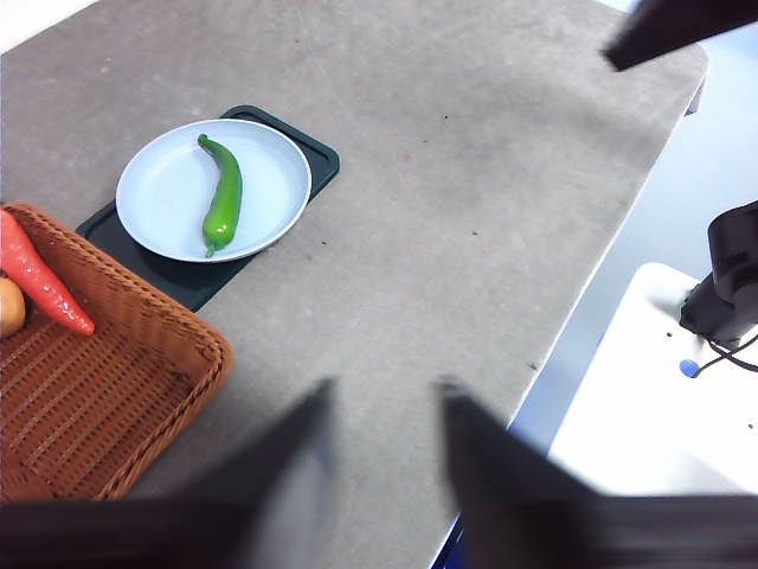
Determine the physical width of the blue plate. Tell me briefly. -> Approximately 20.1 cm.
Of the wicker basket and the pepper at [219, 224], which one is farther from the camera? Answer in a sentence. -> The pepper lies farther out.
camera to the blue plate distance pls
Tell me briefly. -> Approximately 60.4 cm.
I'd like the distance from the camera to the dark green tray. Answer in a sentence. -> It's roughly 53.6 cm from the lens.
